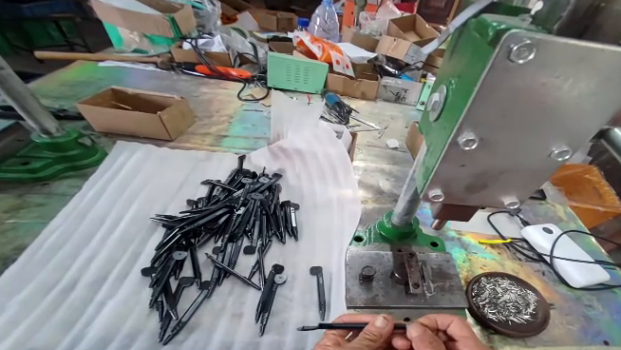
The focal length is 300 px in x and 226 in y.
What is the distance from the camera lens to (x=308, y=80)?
0.961m

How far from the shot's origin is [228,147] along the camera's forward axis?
2.259 ft

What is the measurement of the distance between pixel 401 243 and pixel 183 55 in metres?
0.976

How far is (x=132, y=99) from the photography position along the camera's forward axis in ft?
2.421

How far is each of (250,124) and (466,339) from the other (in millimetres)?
720

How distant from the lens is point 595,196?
108.4 cm

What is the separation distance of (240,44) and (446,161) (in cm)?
107.6

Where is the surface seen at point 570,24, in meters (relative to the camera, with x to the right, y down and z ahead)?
(0.103, -0.080, 0.118)

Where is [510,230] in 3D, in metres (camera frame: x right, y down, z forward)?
(0.362, 0.128, 0.473)

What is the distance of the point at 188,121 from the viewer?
76.5 centimetres

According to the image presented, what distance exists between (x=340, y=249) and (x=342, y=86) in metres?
0.726

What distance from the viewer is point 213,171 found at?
24.12 inches

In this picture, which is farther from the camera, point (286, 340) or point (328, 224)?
point (328, 224)

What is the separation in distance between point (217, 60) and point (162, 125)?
482 mm

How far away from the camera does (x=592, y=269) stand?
363 millimetres

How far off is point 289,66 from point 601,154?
1.467 m

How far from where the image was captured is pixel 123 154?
0.616m

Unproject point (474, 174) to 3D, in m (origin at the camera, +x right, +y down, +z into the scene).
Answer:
(0.105, -0.002, 0.179)

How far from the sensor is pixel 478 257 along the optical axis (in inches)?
16.61
